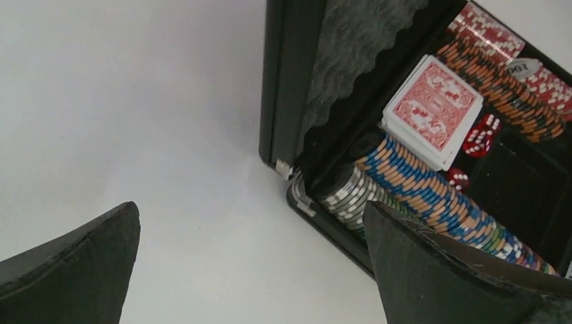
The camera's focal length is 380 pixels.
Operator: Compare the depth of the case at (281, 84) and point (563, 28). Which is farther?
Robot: point (563, 28)
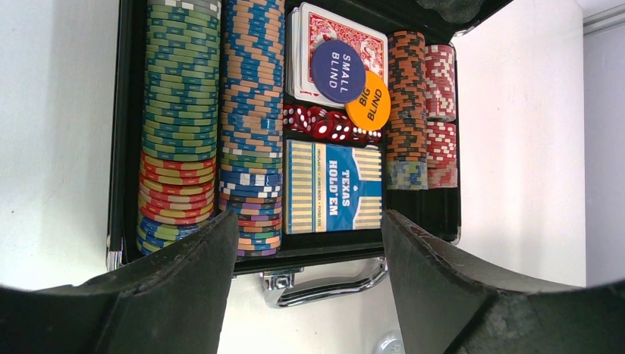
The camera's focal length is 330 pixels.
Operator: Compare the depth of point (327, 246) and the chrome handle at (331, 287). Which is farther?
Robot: the chrome handle at (331, 287)
